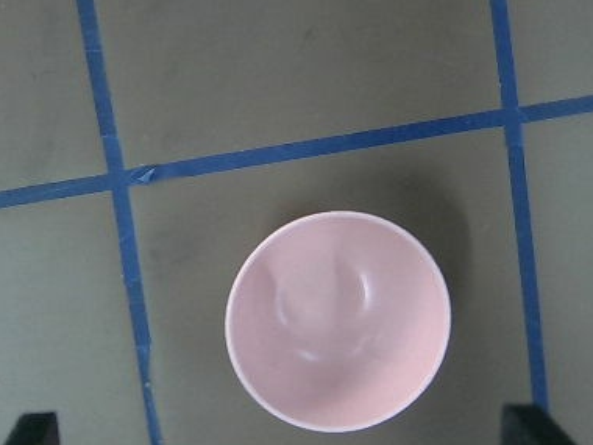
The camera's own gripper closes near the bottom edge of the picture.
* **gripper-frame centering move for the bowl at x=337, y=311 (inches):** right 2, then down 2
